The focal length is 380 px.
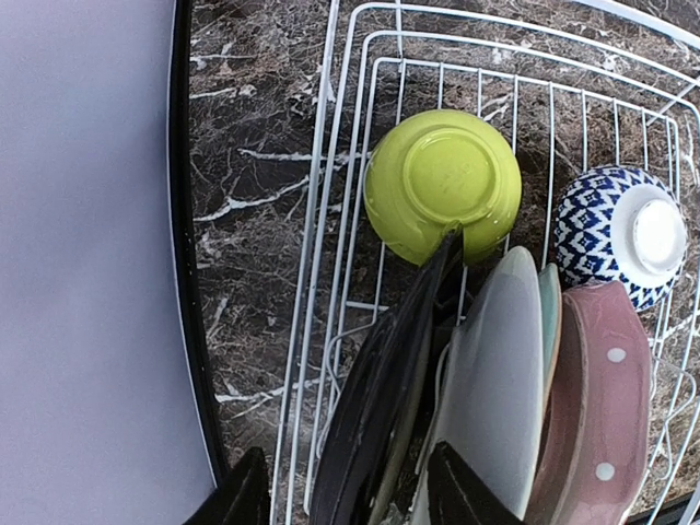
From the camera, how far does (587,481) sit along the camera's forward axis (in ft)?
0.315

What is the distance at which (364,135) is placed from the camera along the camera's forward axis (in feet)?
0.911

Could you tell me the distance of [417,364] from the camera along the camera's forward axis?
0.378ft

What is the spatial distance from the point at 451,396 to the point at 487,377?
25 mm

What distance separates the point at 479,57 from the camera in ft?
0.881

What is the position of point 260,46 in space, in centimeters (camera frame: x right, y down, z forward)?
(-7.3, -19.8, 29.8)

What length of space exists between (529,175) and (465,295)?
0.110 m

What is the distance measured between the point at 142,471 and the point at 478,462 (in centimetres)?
30.3

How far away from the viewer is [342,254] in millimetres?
291

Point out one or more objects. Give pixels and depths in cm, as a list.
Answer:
- dark plate [383,405]: 11.0 cm

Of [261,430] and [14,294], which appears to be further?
[261,430]

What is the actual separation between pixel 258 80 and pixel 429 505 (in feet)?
1.071

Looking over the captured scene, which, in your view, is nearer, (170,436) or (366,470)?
(366,470)

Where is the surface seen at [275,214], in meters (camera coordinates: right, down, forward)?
(-0.053, -0.040, 0.300)

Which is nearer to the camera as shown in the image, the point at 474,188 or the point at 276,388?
the point at 474,188

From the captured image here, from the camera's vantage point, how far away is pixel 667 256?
0.587ft

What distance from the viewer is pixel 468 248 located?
21.8 cm

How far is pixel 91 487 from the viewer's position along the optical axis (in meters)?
0.202
